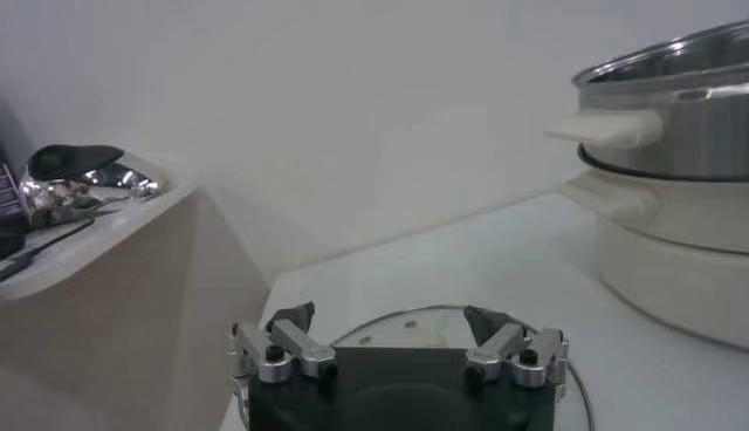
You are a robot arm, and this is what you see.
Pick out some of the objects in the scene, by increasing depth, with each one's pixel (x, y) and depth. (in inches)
stainless steel steamer basket: [678, 109]; 10.0 in
white electric steamer pot: [662, 129]; 10.5 in
black utensil: [9, 267]; 13.9 in

